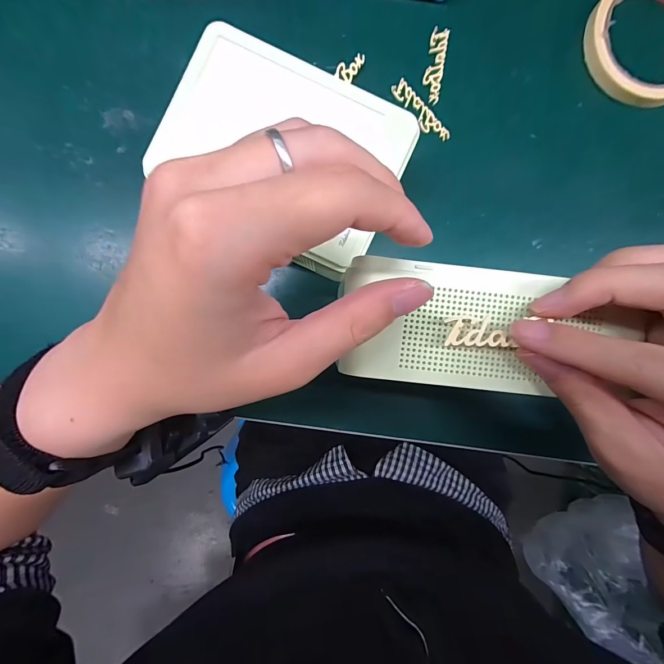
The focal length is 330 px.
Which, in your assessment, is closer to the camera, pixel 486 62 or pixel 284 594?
pixel 284 594

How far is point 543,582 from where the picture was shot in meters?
0.59

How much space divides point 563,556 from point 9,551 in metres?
0.78

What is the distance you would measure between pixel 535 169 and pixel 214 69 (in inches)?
9.27

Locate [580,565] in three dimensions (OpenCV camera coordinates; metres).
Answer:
(0.442, 0.416, 0.590)

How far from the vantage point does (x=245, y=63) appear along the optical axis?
0.20 metres

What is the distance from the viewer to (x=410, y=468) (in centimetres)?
33.8

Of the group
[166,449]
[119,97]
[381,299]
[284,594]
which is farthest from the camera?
[119,97]

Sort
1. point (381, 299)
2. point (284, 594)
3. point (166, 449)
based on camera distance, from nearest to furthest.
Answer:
1. point (381, 299)
2. point (166, 449)
3. point (284, 594)

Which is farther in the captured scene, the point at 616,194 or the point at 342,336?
the point at 616,194

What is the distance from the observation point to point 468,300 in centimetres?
14.5

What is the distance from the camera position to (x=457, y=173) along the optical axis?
0.25m

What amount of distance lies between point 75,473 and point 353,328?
13.0 centimetres

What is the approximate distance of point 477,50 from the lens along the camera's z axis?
0.822ft

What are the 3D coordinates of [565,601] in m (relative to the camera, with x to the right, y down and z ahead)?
(0.409, 0.472, 0.580)

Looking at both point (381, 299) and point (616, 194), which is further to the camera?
point (616, 194)

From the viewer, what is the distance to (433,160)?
0.819 feet

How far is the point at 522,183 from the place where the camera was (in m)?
0.26

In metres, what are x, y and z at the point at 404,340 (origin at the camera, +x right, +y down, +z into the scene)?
(0.032, 0.004, 0.146)

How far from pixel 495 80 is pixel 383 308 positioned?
25.8 centimetres

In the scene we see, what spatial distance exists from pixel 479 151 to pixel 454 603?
1.006ft

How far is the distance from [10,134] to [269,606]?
89.1 cm

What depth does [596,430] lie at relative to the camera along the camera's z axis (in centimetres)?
13.2
